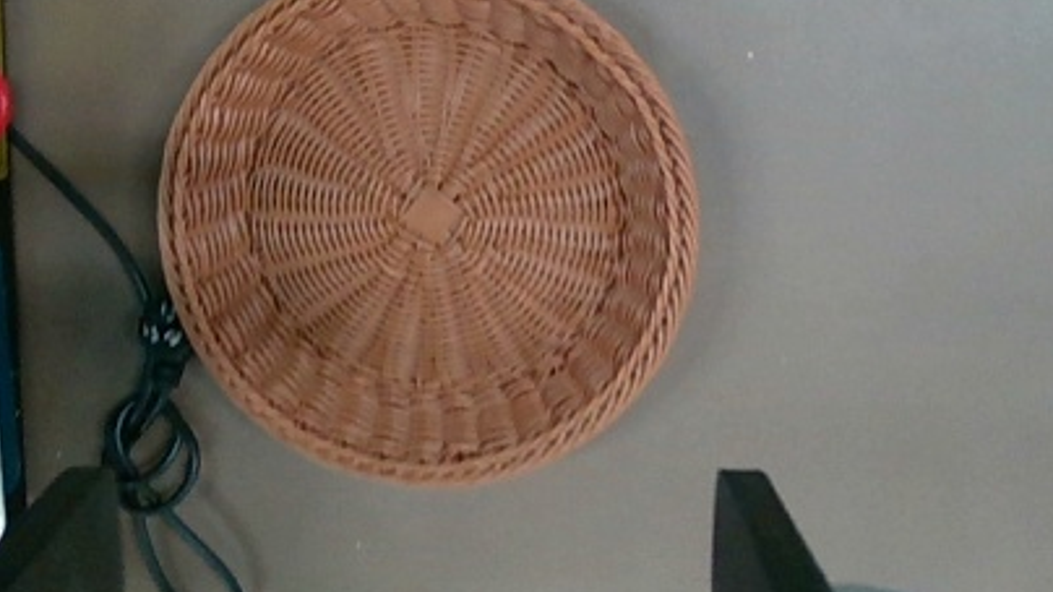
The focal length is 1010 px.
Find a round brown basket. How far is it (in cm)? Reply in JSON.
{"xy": [426, 212], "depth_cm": 58.3}
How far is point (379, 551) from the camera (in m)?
0.633
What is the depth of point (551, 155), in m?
0.573
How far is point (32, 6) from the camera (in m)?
0.597
